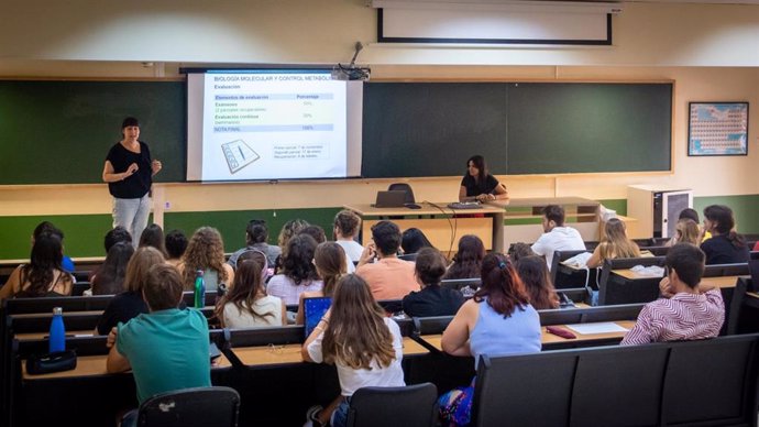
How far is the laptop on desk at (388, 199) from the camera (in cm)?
1009.4
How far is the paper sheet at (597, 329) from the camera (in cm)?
505.5
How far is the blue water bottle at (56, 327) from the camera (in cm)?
427.7
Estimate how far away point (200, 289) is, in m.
5.531
